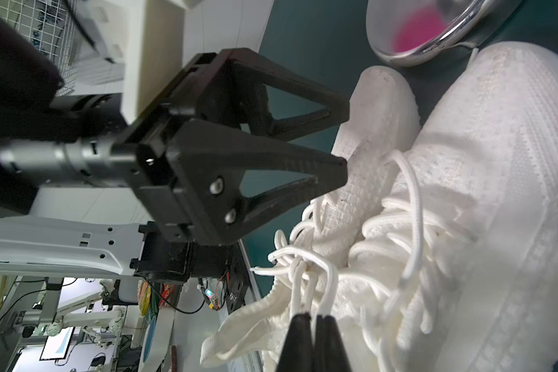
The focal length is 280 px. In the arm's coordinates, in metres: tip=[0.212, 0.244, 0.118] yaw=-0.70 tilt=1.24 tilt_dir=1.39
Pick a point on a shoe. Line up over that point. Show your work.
Shoe: pixel (381, 127)
Going straight down, the gripper lands at: (381, 337)
Gap right in the image ≈ -0.014 m
Gap up in the image ≈ 0.123 m
Image right, in the arm's axes = (cos(yaw), sin(yaw)) = (cos(-0.70), sin(-0.70)) = (0.765, -0.644)
Image up, in the arm's axes = (-sin(yaw), cos(yaw)) = (0.644, 0.765)
Move = gap right × image right + gap up × image up = -0.014 × (0.765, -0.644) + 0.123 × (0.644, 0.765) = (0.069, 0.103) m
Goal = tip + move = (0.212, 0.244) + (0.069, 0.103) = (0.281, 0.347) m
Distance to move = √(0.069² + 0.103²) = 0.124 m
Already lined up (within 0.02 m)? 0.124 ≥ 0.02, so no
